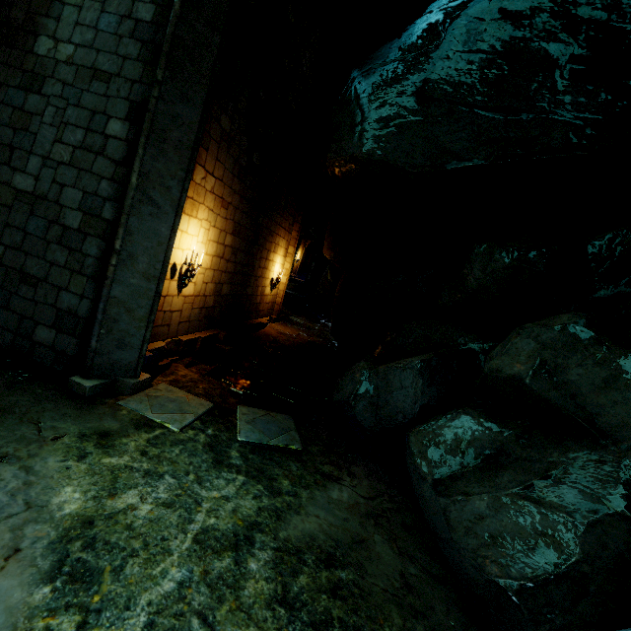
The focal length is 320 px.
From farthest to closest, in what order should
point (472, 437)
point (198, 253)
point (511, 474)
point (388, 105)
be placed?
point (198, 253) → point (388, 105) → point (472, 437) → point (511, 474)

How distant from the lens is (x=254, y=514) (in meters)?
3.75

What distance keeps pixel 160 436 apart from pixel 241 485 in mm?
1365

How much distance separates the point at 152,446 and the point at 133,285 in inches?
98.1

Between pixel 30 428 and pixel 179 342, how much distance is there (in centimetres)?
352

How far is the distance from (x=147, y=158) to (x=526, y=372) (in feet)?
20.5

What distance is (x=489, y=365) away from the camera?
4.77 m

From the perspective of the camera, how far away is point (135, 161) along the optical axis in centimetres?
471

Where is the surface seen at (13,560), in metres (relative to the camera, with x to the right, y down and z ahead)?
(-2.35, 1.90, 2.45)

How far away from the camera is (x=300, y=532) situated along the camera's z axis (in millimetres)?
3756

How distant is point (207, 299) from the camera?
8.10 m

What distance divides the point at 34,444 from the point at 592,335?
6.61m

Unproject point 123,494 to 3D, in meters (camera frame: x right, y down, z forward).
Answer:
(-2.03, 1.90, 3.35)

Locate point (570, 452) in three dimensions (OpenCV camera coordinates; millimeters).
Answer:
(3039, 1628, 3762)

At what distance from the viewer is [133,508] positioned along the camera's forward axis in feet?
10.6

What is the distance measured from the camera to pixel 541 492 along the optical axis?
11.9 ft

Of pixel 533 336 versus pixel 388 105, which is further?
pixel 388 105

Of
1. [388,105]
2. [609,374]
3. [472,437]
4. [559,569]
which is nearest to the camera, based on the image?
[559,569]

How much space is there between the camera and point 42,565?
8.14 feet

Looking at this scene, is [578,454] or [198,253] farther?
[198,253]

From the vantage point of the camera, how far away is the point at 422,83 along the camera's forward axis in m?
5.43

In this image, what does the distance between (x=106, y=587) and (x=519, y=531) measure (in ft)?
13.3

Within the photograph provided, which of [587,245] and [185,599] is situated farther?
[587,245]
